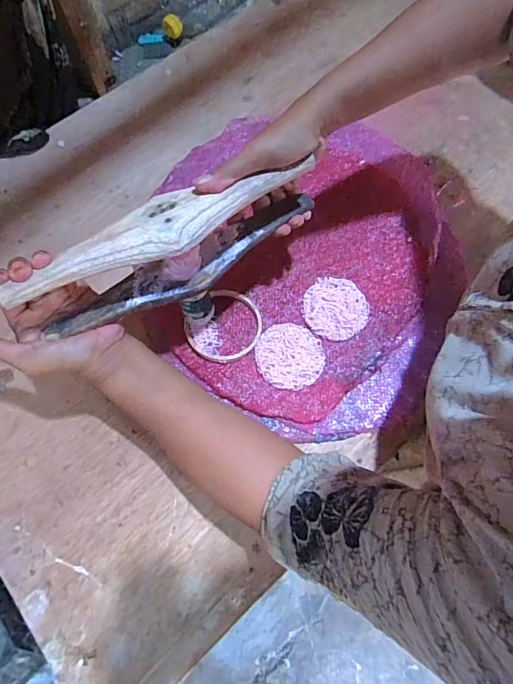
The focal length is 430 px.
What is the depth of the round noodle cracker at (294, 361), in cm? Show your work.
Opposite edges: (254, 357), (326, 357)
Real span ≈ 8.1 cm
Span in the image = 326 - 254 = 72 px
Depth = focal length × real span / span in the image = 430 × 8.1 / 72 = 48.4 cm
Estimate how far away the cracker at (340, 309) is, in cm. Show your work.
Opposite edges: (302, 309), (370, 309)
Real span ≈ 8.0 cm
Span in the image = 370 - 302 = 68 px
Depth = focal length × real span / span in the image = 430 × 8.0 / 68 = 50.6 cm
